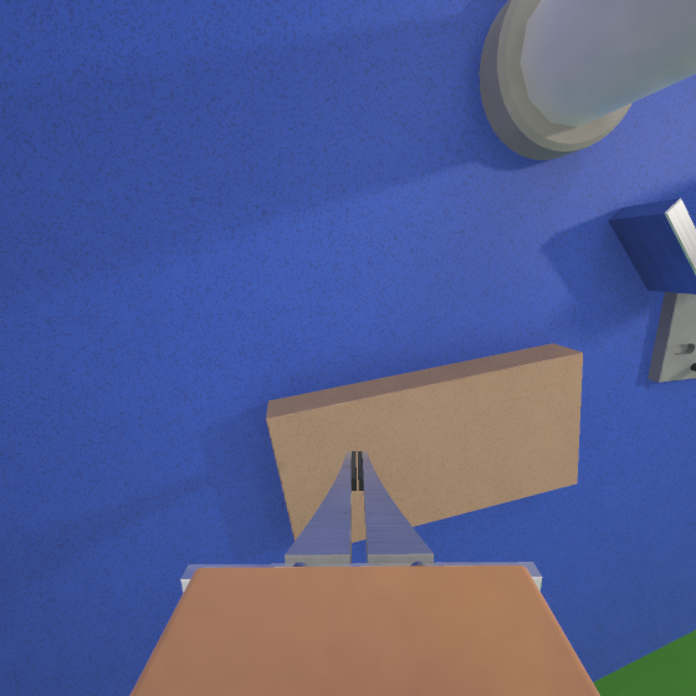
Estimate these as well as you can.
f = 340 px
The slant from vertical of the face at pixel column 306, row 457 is 90 deg.
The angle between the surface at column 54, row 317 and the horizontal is 0 deg.
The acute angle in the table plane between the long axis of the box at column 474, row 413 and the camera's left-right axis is 8 deg.
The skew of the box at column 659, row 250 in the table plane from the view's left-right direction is 47 deg.
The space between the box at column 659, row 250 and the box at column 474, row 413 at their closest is 76 mm.
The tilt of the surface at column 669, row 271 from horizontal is 90 deg.
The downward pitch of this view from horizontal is 73 deg.
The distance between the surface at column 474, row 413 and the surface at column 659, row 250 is 154 mm.
